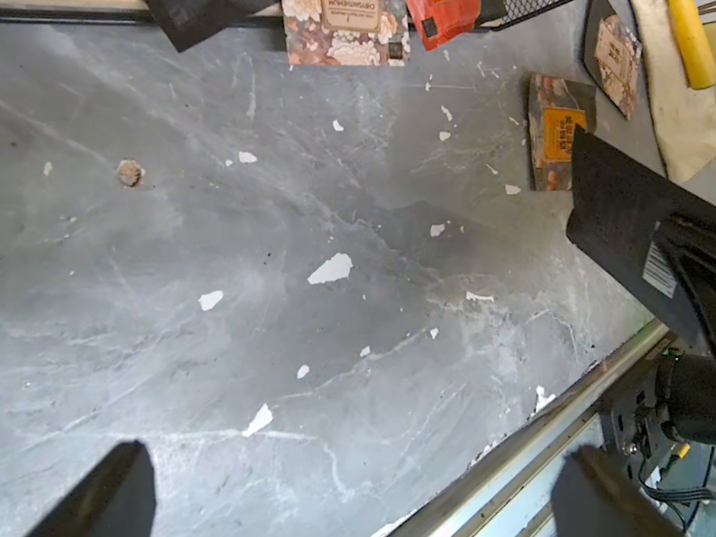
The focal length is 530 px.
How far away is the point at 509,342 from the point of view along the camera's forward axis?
0.354 meters

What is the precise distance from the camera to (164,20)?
0.621ft

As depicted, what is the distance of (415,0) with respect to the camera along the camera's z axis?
27.1 centimetres

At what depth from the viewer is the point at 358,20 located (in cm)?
24.7

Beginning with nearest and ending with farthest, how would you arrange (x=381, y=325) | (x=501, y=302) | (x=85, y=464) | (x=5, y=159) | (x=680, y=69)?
(x=5, y=159) → (x=85, y=464) → (x=381, y=325) → (x=501, y=302) → (x=680, y=69)

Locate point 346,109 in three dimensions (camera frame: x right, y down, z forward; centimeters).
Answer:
(-0.6, -7.8, 26.7)

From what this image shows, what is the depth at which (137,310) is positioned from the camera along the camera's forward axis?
0.681ft

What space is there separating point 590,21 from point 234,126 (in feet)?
1.130

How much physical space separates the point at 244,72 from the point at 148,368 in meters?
0.124

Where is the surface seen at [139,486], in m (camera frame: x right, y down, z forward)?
(-0.039, 0.035, 0.101)

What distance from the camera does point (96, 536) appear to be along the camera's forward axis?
86mm

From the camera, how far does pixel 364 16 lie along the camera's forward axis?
0.249 meters

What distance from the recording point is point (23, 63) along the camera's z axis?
0.582 feet

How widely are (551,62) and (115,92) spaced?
12.62 inches

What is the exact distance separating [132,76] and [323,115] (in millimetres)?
94

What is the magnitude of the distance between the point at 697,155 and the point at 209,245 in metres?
0.526

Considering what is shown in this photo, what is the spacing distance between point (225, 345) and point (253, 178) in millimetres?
68

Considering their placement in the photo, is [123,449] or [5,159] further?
[5,159]

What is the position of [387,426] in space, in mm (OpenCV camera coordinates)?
(15, 73, 290)

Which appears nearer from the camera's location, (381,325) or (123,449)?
(123,449)

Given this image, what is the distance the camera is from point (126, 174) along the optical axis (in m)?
0.202

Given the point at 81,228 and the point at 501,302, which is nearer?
the point at 81,228

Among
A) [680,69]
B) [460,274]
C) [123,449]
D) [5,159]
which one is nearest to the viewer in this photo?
[123,449]
